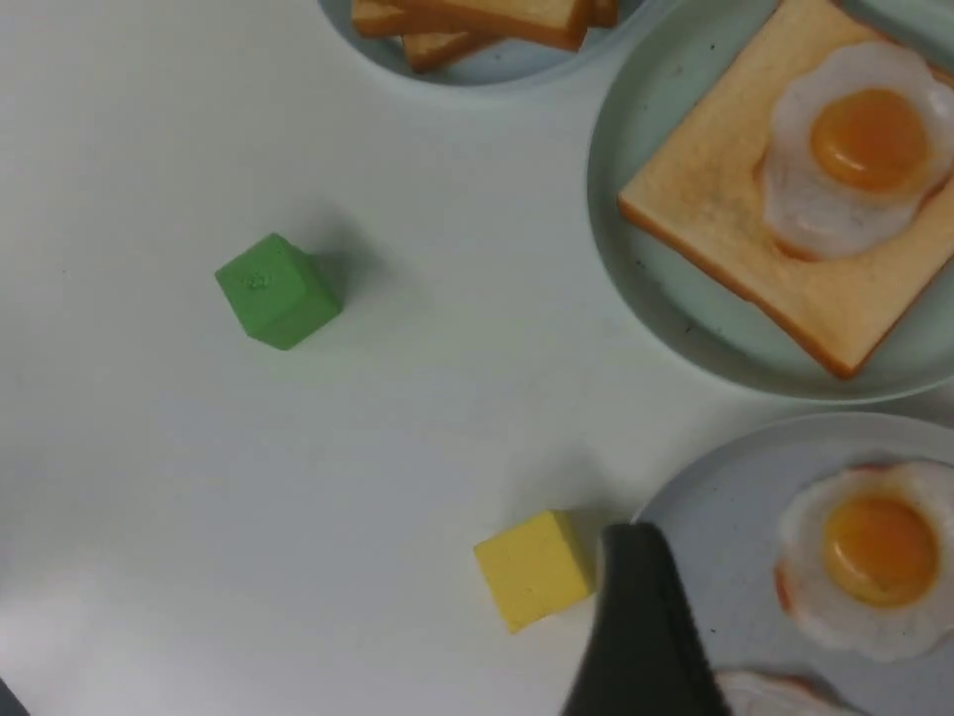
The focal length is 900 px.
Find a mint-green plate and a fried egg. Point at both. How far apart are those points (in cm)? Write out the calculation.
Mint-green plate: pixel (633, 249), depth ≈ 38.2 cm
Fried egg: pixel (868, 139), depth ≈ 33.6 cm
Gap across the image ≈ 8.5 cm
Depth gap = 38.2 − 33.6 = 4.6 cm
Total distance = √(gap across the image² + depth gap²) = √(8.5² + 4.6²) = 9.7 cm
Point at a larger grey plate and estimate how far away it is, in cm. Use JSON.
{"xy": [722, 518], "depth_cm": 35.2}
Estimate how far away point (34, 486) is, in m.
0.447
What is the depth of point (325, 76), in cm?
44.3
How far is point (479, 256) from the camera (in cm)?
40.4
